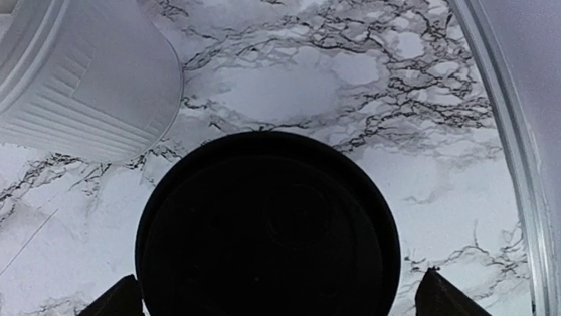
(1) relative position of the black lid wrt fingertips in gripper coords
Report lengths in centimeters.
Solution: left 0.4, then up 1.0, then forward 1.0
